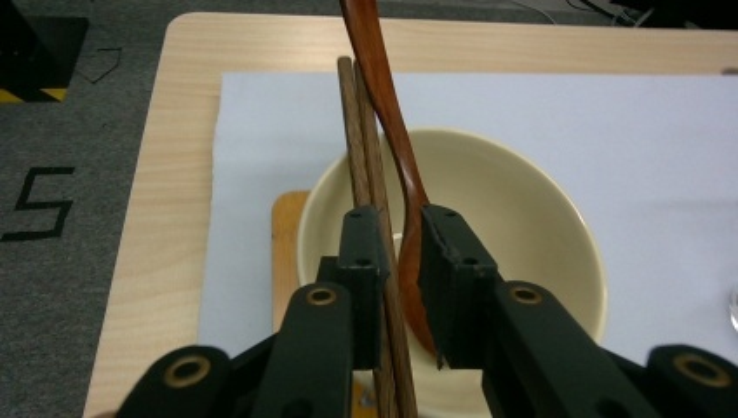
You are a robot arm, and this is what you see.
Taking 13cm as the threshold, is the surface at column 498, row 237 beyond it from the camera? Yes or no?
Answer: yes
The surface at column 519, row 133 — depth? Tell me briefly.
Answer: Roughly 27.7cm.
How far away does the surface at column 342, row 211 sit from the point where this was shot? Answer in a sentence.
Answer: I'd estimate 17.5cm.
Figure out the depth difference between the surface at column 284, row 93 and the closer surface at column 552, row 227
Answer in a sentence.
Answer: The surface at column 284, row 93 is farther by 10.0cm.
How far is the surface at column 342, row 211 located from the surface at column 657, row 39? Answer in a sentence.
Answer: I get 43.0cm.
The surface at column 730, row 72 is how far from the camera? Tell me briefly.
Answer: 38.2cm from the camera.
